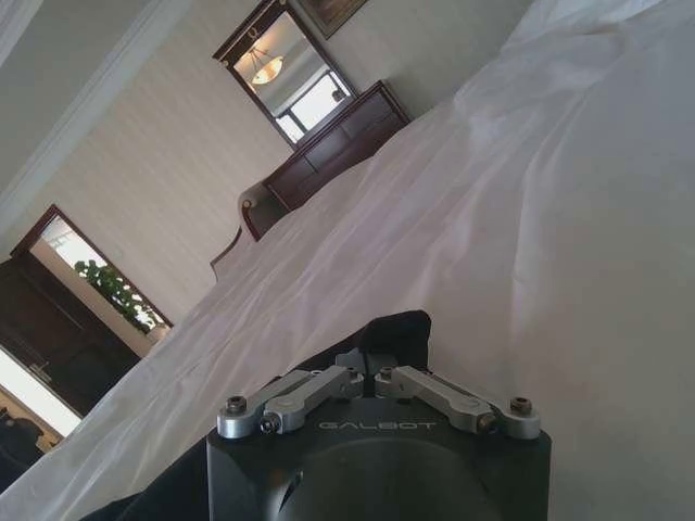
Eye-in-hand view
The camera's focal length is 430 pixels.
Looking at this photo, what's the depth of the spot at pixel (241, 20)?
The depth is 327 centimeters.
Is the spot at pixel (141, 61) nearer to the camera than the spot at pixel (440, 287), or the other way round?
Pretty sure it's the spot at pixel (440, 287).
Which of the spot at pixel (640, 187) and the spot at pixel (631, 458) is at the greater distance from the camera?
The spot at pixel (640, 187) is farther.
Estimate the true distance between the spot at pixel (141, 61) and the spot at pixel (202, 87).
About 54 centimeters, straight-line.
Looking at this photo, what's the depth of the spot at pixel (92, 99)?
Maybe 366 centimeters.
